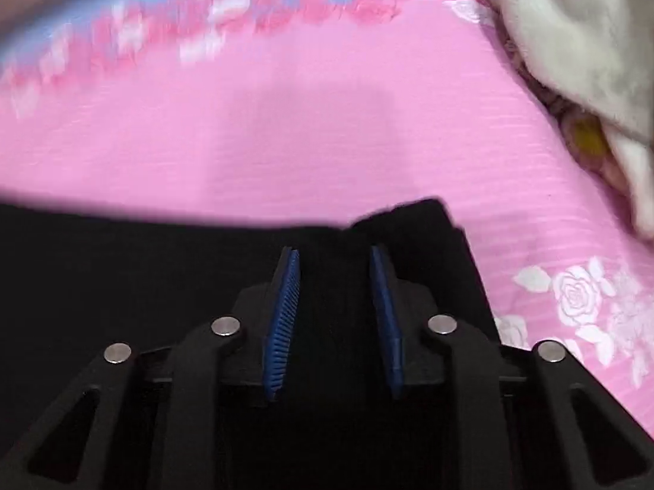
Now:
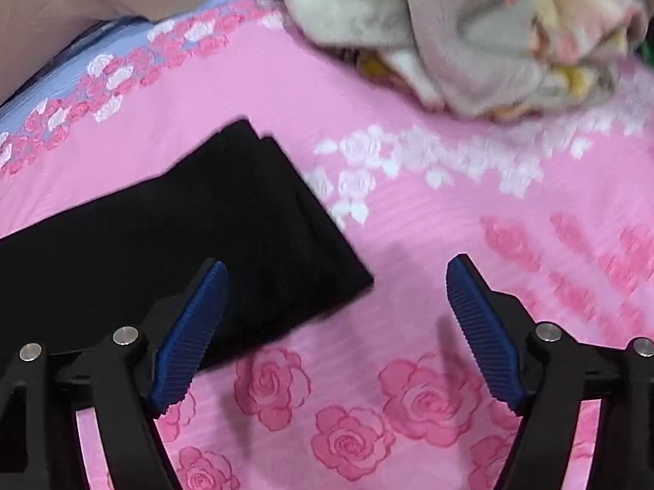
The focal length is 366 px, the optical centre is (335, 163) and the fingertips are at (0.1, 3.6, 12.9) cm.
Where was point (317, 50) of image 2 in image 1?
[523, 80]
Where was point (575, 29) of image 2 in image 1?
out of view
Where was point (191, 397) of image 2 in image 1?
out of view
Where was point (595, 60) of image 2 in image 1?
out of view
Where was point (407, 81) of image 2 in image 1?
[630, 187]
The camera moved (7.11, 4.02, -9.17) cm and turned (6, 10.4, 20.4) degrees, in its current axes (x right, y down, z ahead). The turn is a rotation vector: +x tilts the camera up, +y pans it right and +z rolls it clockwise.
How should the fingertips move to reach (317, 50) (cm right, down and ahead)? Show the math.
Same point in image 1: (523, 80)
Lens distortion: too large to triangulate
Depth ≈ 29.9 cm
Right of the camera ≈ -1.5 cm
Down from the camera ≈ -9.6 cm
Offset = (right, down, depth) - fingertips = (-1.5, -9.6, 29.9) - (0.1, 3.6, 12.9) = (-1.6, -13.2, 17.0) cm
Between the fingers? no
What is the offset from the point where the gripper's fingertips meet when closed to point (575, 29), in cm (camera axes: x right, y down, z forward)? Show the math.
Same point in image 1: out of view, so can't triangulate
Depth ≈ 22.6 cm
Right of the camera ≈ 18.8 cm
Down from the camera ≈ -10.4 cm
Offset = (right, down, depth) - fingertips = (18.8, -10.4, 22.6) - (0.1, 3.6, 12.9) = (18.7, -14.0, 9.7) cm
Between the fingers? no
